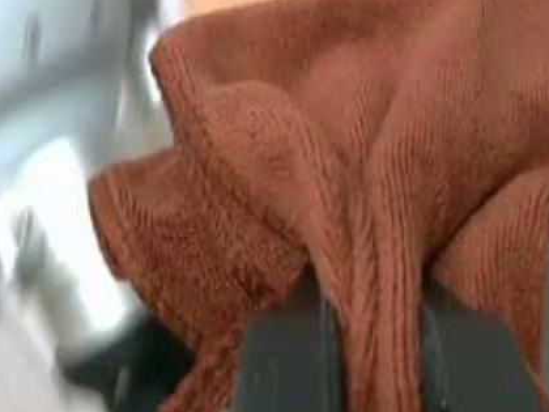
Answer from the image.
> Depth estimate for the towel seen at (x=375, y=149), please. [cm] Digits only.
14.0
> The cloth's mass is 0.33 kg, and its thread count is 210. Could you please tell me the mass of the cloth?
The mass of the cloth is 0.33 kg.
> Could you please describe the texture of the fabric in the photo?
The fabric has a ribbed texture with fine raised lines running along it.
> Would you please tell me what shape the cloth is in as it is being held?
Bunched up, with irregular draping folds.
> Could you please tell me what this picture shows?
The picture shows a reddish-brown ribbed cloth bunched up at dark gripper fingers, with a blurry light-coloured background behind it.
